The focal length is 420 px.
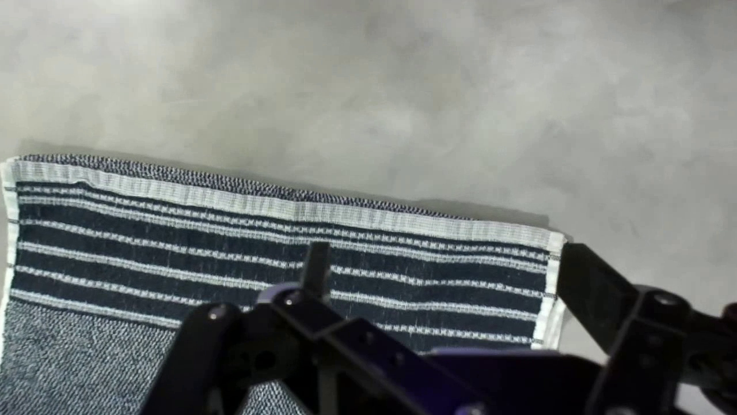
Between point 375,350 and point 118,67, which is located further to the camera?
point 118,67

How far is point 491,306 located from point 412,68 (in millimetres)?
184

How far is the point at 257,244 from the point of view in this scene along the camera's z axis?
311mm

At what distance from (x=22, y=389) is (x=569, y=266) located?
411mm

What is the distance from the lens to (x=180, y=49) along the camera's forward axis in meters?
0.311

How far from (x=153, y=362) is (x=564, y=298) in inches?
12.03

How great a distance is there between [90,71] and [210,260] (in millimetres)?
166

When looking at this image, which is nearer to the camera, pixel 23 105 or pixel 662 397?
pixel 662 397

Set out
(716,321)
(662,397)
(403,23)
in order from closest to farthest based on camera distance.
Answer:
(662,397) → (716,321) → (403,23)

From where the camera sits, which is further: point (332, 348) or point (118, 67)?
point (118, 67)

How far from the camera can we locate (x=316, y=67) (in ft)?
1.020

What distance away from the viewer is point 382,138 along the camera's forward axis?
0.315 m

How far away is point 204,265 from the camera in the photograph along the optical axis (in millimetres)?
315

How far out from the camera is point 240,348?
0.106 m

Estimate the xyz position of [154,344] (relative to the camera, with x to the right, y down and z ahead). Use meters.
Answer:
(-0.166, 0.104, 0.326)

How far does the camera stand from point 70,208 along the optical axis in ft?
1.038

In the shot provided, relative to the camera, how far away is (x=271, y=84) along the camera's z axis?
313mm

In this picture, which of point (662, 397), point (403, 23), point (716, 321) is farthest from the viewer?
point (403, 23)

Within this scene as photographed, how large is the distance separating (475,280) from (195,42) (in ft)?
0.884

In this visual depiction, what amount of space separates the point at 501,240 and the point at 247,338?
0.229 metres

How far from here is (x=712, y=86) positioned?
12.15 inches

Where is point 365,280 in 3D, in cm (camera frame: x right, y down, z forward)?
(-0.2, 5.3, 31.1)

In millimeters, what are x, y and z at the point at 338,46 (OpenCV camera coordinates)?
(-22, -119, 309)
